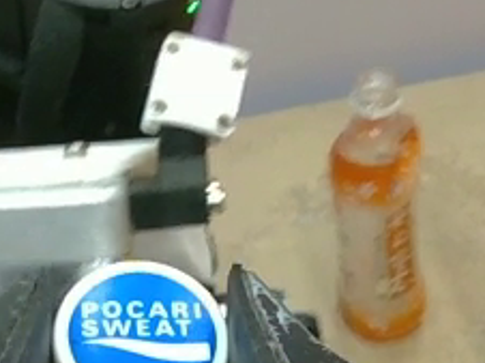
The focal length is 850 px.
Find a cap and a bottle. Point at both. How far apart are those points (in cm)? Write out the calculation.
Cap: pixel (140, 331), depth ~ 13.0 cm
Bottle: pixel (374, 160), depth ~ 52.0 cm
Difference in the image plane ~ 14.4 cm
Depth difference = 52.0 - 13.0 = 39.0 cm
Straight-line distance = sqrt(difference in the image plane**2 + depth difference**2) = sqrt(14.4**2 + 39.0**2) = 41.6 cm
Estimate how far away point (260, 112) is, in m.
0.886
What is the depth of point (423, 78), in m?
0.877
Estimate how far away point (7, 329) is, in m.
0.111
